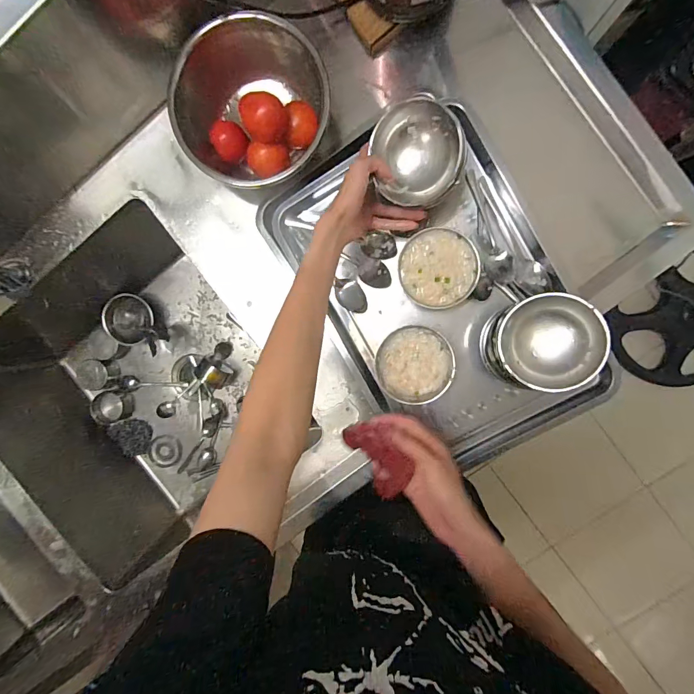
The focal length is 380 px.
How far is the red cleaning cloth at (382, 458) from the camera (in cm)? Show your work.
Opposite edges: (357, 423), (402, 492)
Actual size ≈ 10.0 cm
Size in pixels = √((402 - 357)² + (492 - 423)²) = 82 px
Distance from the camera = focal length × actual size / size in pixels = 380 × 10.0 / 82 = 46.3 cm
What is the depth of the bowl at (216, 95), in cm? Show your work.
Opposite edges: (248, 10), (248, 190)
Actual size ≈ 25.5 cm
Size in pixels = 190 - 10 = 180 px
Distance from the camera = focal length × actual size / size in pixels = 380 × 25.5 / 180 = 53.8 cm
